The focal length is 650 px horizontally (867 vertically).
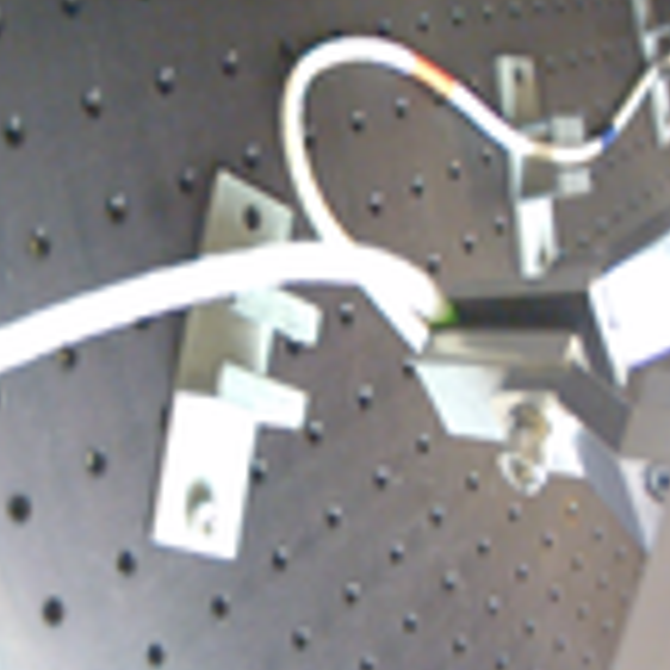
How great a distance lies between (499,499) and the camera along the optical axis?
0.290 meters

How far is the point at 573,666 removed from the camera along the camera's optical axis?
1.103 ft

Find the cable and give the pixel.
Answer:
[300, 263]

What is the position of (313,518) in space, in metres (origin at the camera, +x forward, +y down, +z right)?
(0.223, 0.048, -0.007)

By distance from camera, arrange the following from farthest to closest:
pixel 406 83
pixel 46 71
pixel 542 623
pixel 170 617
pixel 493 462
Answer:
pixel 542 623, pixel 493 462, pixel 406 83, pixel 170 617, pixel 46 71

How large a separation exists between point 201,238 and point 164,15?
0.180 ft

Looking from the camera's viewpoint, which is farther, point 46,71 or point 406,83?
point 406,83

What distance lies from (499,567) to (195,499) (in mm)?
161

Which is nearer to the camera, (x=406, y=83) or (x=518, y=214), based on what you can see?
(x=406, y=83)

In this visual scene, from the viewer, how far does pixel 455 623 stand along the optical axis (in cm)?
27.1

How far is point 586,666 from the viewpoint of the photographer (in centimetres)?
34.5

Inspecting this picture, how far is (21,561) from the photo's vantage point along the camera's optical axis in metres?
0.160

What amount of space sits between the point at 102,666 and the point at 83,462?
4.6 centimetres

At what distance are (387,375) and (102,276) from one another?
11.3cm

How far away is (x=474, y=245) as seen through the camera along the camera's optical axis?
282 millimetres

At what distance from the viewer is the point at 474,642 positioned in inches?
10.99

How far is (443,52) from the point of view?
273 millimetres

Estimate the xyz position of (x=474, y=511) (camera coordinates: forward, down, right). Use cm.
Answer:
(27.9, 5.8, 6.2)
